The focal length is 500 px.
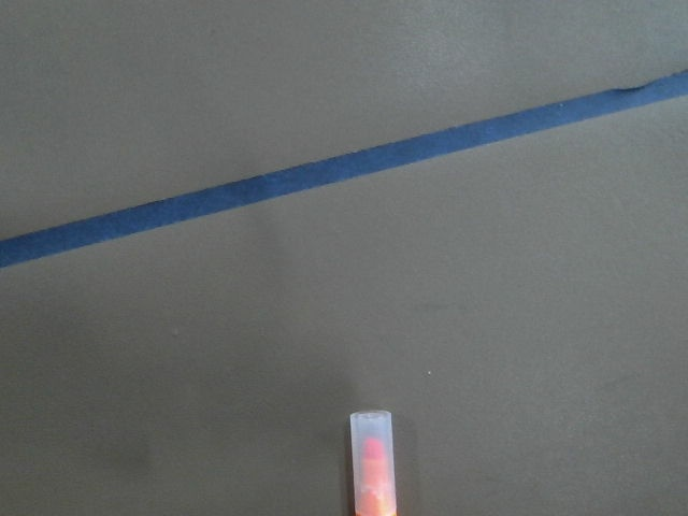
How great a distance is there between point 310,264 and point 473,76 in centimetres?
10.5

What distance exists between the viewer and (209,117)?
199 millimetres

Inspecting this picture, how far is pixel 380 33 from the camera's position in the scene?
208 millimetres

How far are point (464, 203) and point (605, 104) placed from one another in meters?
0.077

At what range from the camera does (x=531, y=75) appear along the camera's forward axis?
21.3cm

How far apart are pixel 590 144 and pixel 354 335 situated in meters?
0.130

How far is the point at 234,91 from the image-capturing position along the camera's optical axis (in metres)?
0.200

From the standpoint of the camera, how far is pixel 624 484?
20.7 centimetres

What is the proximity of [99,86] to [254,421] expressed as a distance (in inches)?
5.67

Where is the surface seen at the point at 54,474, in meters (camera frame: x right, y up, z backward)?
(-0.108, -0.080, -0.185)

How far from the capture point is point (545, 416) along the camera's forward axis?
0.205 metres

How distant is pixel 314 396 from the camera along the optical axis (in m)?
0.197

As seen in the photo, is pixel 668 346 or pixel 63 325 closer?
pixel 63 325

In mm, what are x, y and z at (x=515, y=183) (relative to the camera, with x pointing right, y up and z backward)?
(72, 33, -210)

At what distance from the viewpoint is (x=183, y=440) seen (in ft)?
0.625

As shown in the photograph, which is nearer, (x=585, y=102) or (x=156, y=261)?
(x=156, y=261)

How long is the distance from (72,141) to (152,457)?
0.410 ft

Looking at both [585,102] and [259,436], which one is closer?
[259,436]

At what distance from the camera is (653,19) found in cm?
22.0

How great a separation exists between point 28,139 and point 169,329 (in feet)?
0.298

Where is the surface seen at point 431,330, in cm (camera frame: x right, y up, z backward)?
(3.5, -2.8, -20.3)
